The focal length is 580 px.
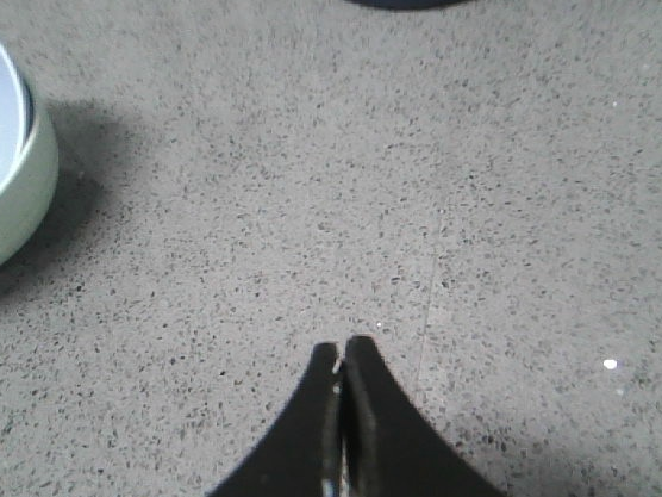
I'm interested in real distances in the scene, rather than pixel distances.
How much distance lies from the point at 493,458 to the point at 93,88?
0.300 meters

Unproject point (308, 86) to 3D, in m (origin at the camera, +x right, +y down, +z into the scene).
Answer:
(-0.013, -0.093, 0.332)

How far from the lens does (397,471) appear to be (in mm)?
71

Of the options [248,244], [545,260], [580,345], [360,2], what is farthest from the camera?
[360,2]

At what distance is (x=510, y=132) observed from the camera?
29.4 centimetres

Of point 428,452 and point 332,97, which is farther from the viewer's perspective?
point 332,97

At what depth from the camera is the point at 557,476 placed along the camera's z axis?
0.212 metres

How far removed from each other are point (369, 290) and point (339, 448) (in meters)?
0.174

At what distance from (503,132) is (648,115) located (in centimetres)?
7.0

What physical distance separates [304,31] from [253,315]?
0.620 ft

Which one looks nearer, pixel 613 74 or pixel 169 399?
pixel 169 399

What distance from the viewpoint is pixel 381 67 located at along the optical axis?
1.087 feet

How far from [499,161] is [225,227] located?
139 mm

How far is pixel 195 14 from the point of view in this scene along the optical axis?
1.248 ft

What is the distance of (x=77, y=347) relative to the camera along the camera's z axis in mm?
267

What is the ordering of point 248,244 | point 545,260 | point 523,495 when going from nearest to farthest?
point 523,495
point 545,260
point 248,244

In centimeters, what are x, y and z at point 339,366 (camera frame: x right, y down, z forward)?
(0.2, 2.0, 10.1)

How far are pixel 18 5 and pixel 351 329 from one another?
347 mm

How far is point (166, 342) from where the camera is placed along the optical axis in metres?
0.261

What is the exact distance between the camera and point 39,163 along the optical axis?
264mm

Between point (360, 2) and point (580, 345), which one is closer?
point (580, 345)

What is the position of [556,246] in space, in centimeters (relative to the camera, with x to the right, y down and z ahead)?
(9.9, -0.1, 25.8)

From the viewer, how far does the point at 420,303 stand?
0.254 meters
